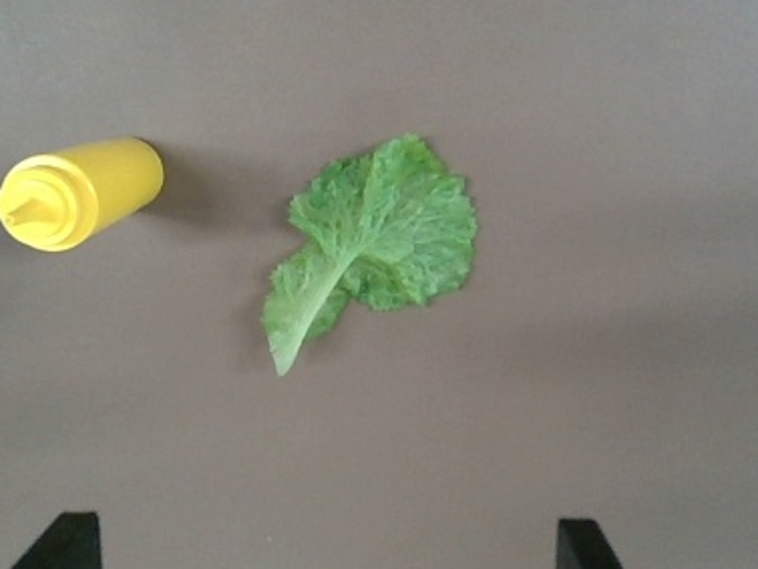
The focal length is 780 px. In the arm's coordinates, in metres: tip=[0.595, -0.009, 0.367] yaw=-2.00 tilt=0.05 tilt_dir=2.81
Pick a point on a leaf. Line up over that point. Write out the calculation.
Leaf: pixel (385, 218)
Going straight down, the gripper lands at: (362, 254)
Error right in the image ≈ 0.015 m
Error up in the image ≈ 0.022 m
Image right, in the arm's axes = (cos(yaw), sin(yaw)) = (cos(-2.00), sin(-2.00)) = (-0.416, -0.909)
Image up, in the arm's axes = (-sin(yaw), cos(yaw)) = (0.909, -0.416)
Move = error right * image right + error up * image up = 0.015 * (-0.416, -0.909) + 0.022 * (0.909, -0.416) = (0.014, -0.023) m
Target = tip + move = (0.595, -0.009) + (0.014, -0.023) = (0.609, -0.032) m
Distance to move = sqrt(0.014^2 + (-0.023)^2) = 0.027 m
Lined up before the move (within 0.02 m)? 0.027 >= 0.02, so no
